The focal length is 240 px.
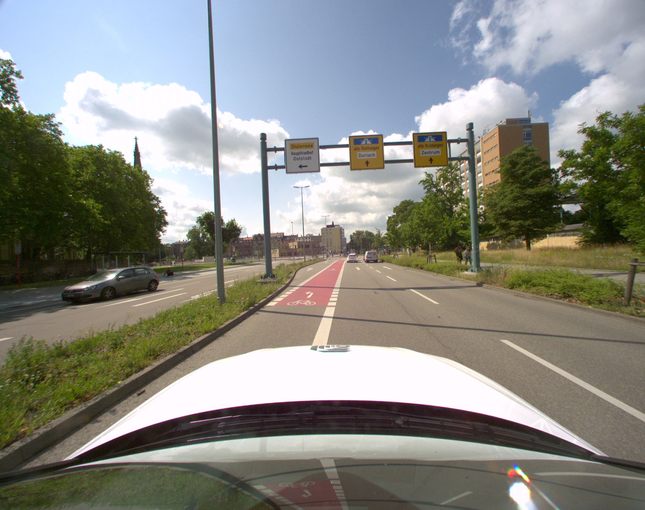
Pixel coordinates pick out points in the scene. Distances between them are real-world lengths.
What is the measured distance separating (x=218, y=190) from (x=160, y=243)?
54.2 metres

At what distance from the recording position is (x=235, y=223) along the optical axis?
52.1 metres

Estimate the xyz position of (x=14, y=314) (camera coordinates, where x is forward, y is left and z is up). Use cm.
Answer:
(914, 1185, -228)

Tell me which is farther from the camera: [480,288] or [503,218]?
[503,218]

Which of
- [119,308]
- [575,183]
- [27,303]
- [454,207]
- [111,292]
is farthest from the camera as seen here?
[454,207]

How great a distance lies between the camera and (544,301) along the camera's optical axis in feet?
22.4

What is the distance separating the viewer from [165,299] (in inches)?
395

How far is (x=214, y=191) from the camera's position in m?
7.16

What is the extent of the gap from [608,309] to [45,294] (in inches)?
1012

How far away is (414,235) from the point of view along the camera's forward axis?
44172 mm

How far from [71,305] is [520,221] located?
32551 mm

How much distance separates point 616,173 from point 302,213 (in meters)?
35.0

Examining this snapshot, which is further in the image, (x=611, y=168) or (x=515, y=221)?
(x=515, y=221)

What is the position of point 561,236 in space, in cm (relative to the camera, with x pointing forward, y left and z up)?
(3076, -2987, 212)

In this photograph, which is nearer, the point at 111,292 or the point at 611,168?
the point at 611,168

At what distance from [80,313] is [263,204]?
7.99 meters

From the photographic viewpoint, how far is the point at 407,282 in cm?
1205

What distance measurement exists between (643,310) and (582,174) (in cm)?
320

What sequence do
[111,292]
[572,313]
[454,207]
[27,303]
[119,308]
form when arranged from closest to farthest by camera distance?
[572,313], [119,308], [111,292], [27,303], [454,207]

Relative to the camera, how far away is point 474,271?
1155cm

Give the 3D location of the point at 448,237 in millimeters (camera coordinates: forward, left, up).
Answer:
(38609, -19362, 2565)

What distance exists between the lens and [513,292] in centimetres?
819

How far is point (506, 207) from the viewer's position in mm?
26583
